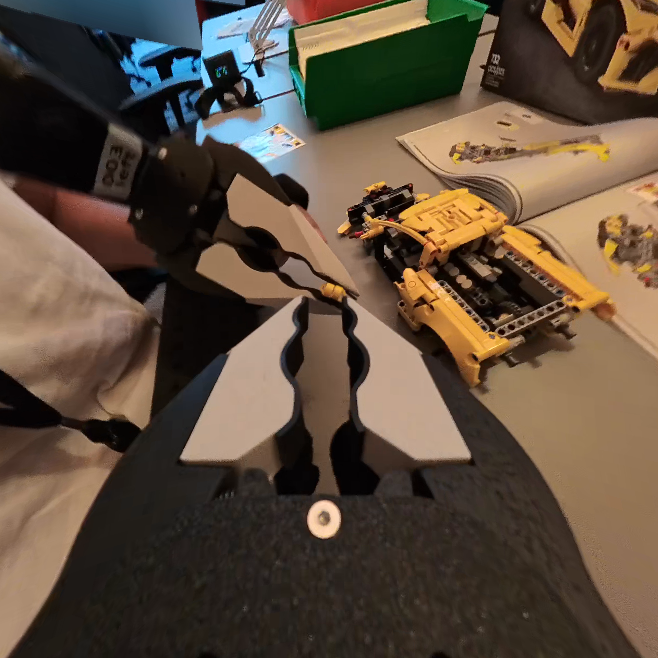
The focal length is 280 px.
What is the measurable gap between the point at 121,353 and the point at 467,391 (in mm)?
291

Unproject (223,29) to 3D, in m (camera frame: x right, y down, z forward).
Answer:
(-0.423, -1.207, 1.113)

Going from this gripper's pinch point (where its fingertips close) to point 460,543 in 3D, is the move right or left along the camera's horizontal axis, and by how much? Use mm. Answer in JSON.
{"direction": "right", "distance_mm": 23}

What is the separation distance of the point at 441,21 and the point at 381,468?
0.607m

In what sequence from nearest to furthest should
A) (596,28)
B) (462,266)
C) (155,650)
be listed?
(155,650) → (462,266) → (596,28)

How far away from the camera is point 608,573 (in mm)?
150

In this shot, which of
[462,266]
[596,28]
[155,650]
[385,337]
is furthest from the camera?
[596,28]

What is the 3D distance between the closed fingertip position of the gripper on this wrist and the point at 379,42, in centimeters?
48.8

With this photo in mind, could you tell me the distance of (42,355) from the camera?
0.630ft

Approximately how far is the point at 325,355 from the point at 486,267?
0.156 meters

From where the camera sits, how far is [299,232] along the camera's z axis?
6.20 inches

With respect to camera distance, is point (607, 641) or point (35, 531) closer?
point (607, 641)

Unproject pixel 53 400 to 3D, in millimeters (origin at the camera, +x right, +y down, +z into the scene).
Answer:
(-197, 51, 197)

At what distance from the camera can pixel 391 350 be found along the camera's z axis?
9.7 cm

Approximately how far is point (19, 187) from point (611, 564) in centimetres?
53.0

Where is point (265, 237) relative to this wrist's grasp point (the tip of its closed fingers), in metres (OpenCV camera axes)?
(-0.041, -0.045, 0.029)

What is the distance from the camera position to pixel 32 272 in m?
0.202

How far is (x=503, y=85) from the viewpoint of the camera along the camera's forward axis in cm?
45.2

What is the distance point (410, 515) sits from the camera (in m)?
0.050

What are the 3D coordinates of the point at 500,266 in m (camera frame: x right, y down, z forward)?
(0.149, -0.055, 0.240)

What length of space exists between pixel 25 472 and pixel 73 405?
5.4 cm

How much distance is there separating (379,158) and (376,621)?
49.1 cm

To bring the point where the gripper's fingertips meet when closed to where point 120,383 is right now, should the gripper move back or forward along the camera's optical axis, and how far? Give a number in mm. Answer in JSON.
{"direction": "forward", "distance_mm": 105}

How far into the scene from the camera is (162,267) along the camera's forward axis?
0.186 metres

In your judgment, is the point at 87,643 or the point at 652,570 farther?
the point at 652,570

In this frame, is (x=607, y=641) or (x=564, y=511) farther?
(x=564, y=511)

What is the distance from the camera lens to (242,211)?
16.6 centimetres
